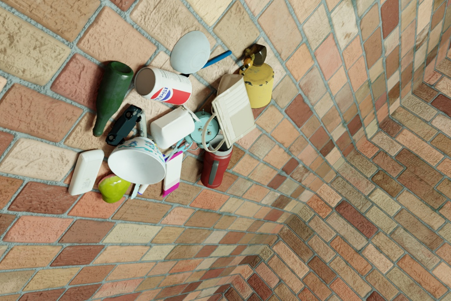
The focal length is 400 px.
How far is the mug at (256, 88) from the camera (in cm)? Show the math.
Edges: (251, 64), (265, 105)
Physical size parallel to the image plane ≈ 12.3 cm
Size in the image = √((265 − 251)² + (105 − 64)²) = 43 px
Distance from the camera = focal length × physical size ÷ size in the image = 400 × 12.3 ÷ 43 = 114.4 cm
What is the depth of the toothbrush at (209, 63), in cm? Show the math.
Edges: (183, 75), (231, 51)
Physical size parallel to the image plane ≈ 13.4 cm
Size in the image = √((231 − 183)² + (75 − 51)²) = 54 px
Distance from the camera = focal length × physical size ÷ size in the image = 400 × 13.4 ÷ 54 = 99.3 cm
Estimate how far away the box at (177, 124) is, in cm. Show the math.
Edges: (152, 139), (194, 113)
Physical size parallel to the image plane ≈ 12.6 cm
Size in the image = √((194 − 152)² + (139 − 113)²) = 49 px
Distance from the camera = focal length × physical size ÷ size in the image = 400 × 12.6 ÷ 49 = 102.9 cm
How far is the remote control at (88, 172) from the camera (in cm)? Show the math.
Edges: (94, 149), (77, 195)
Physical size parallel to the image plane ≈ 11.6 cm
Size in the image = √((94 − 77)² + (195 − 149)²) = 49 px
Distance from the camera = focal length × physical size ÷ size in the image = 400 × 11.6 ÷ 49 = 94.7 cm
